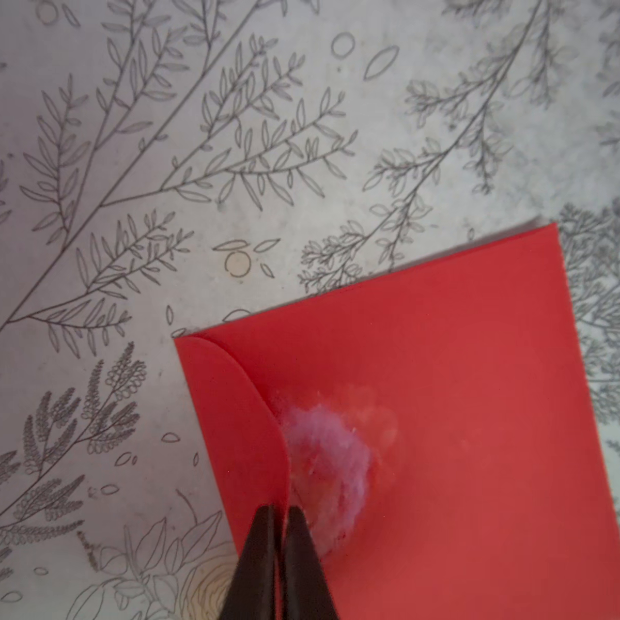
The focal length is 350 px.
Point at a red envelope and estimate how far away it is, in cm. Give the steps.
Position in the image: (415, 373)
Edge pixels: (223, 500), (593, 421)
Apparent span = sqrt((593 - 223)^2 + (500 - 421)^2) = 378 px
Real span ≈ 11.1 cm
Distance = focal length * real span / apparent span = 350 * 11.1 / 378 = 10.3 cm
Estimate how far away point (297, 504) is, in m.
0.10
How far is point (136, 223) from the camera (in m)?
0.10
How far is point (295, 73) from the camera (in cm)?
9.4
